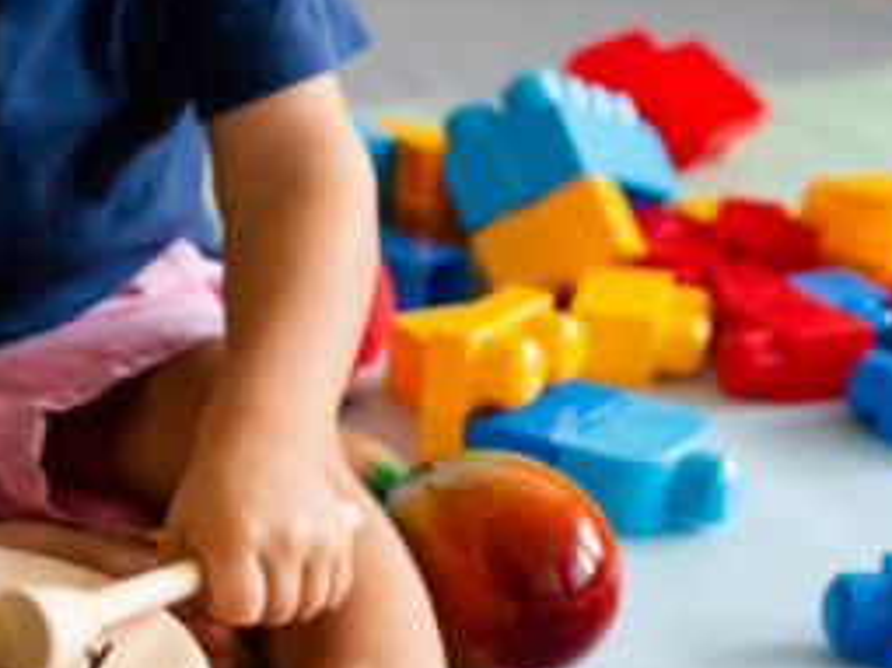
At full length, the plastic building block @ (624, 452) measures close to 10 centimeters.
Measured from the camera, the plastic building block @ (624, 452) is 113 centimeters away.
